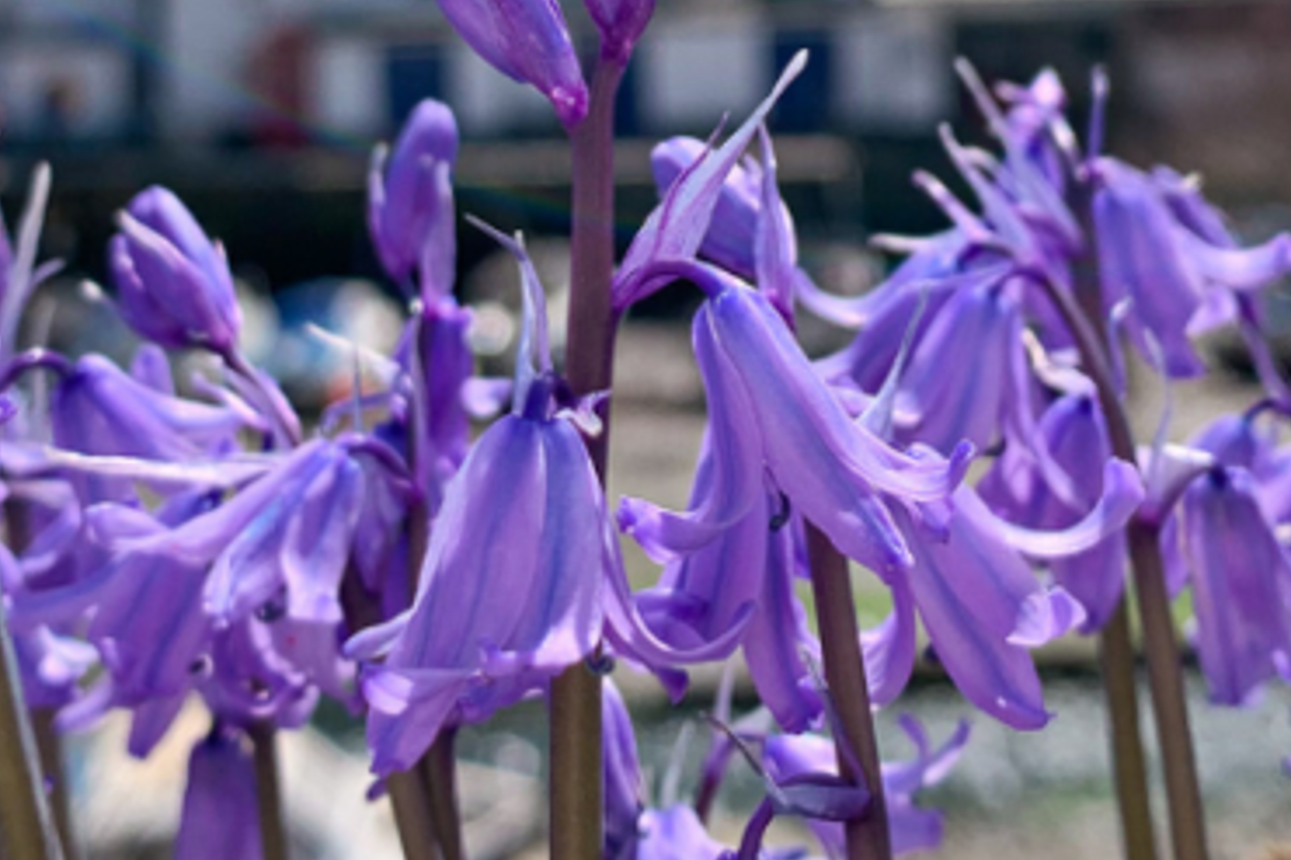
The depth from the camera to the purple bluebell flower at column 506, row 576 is 20 cm.
